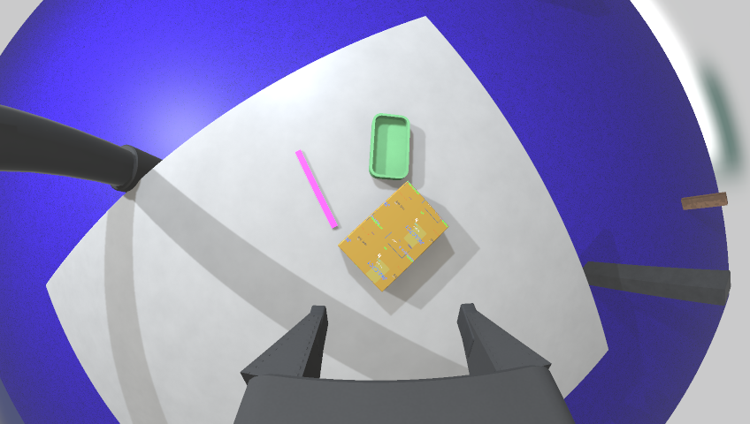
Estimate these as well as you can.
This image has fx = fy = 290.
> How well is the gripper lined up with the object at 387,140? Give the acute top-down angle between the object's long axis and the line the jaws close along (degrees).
87°
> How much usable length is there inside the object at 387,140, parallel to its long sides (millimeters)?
100 mm
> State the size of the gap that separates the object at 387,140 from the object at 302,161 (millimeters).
83 mm
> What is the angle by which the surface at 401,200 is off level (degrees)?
0°
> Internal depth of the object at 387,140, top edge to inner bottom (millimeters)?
12 mm
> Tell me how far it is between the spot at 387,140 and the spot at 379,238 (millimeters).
164 mm
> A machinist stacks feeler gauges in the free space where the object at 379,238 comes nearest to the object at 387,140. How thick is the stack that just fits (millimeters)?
9 mm
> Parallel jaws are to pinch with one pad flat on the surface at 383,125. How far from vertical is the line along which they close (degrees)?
0°
